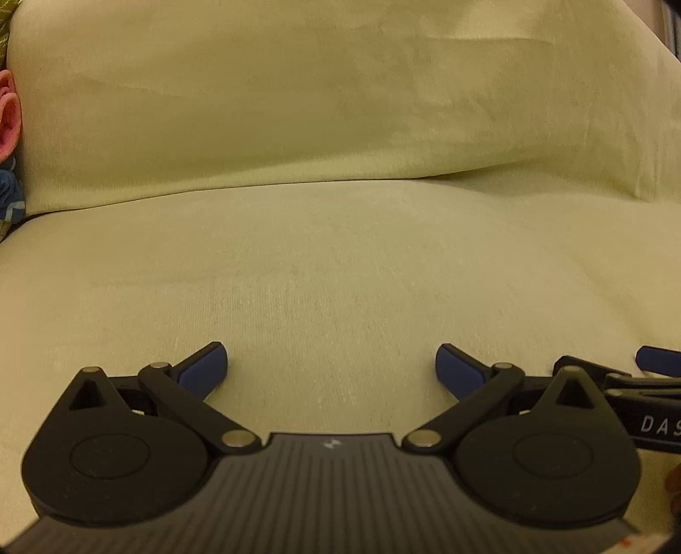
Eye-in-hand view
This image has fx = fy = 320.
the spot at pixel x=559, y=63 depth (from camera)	30 cm
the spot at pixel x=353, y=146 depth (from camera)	38 cm
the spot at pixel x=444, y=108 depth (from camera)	36 cm
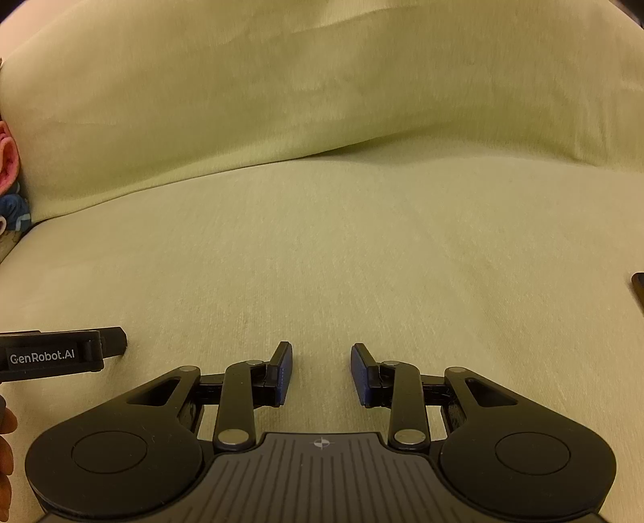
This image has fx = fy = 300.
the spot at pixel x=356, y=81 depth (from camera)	35 cm
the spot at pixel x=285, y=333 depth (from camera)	18 cm
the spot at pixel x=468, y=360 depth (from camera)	16 cm
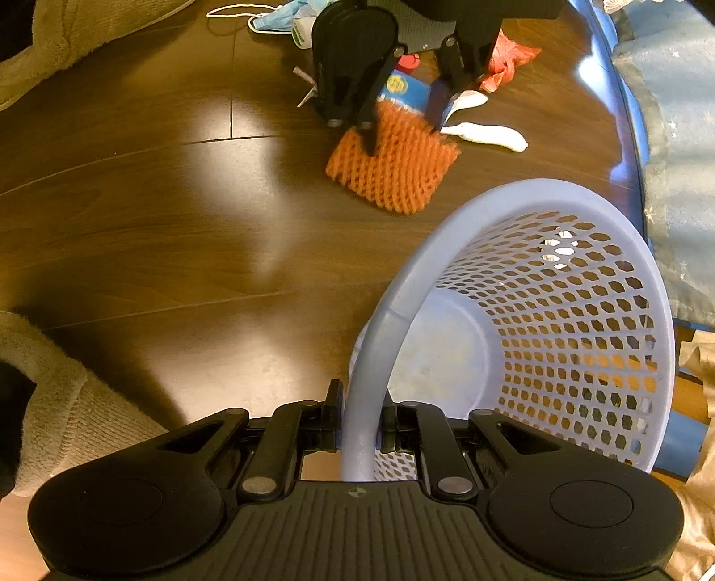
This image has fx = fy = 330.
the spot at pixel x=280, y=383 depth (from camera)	29 cm
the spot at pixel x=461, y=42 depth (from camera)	15 cm
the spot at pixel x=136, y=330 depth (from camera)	25 cm
